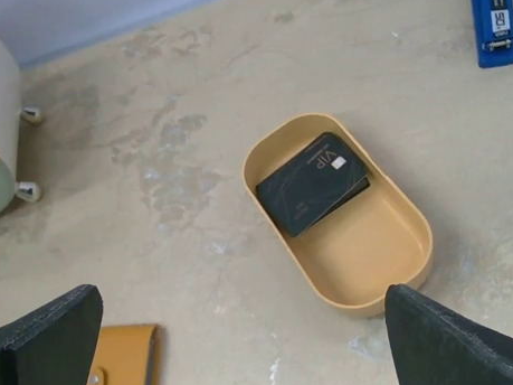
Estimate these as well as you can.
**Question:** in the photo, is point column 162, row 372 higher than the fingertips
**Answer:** No.

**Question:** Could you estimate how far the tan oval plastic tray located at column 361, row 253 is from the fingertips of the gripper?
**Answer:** 28.5 centimetres, roughly.

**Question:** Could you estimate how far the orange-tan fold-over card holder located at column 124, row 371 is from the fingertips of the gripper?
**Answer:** 33.0 centimetres, roughly.

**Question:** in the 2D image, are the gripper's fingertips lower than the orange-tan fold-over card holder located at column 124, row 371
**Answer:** No.

